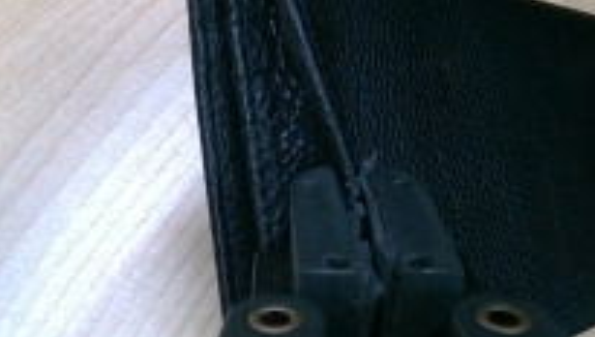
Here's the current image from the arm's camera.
In this photo, does the spot at x=134, y=126 lie less than 30 cm from the point the shot was taken from?
yes
If you measured straight from the spot at x=460, y=306 to the spot at x=134, y=126 with a ruler, what would you get? In cm, please. Digits only.
13.6
Which has the larger distance to the camera, the spot at x=428, y=335 or the spot at x=584, y=190?
spot at x=584, y=190
Do you think the spot at x=36, y=13 or the spot at x=460, y=306 is closer to the camera?
spot at x=460, y=306
Distance of the spot at x=172, y=280 from the lens? In cm, please. Digits only.
17.7
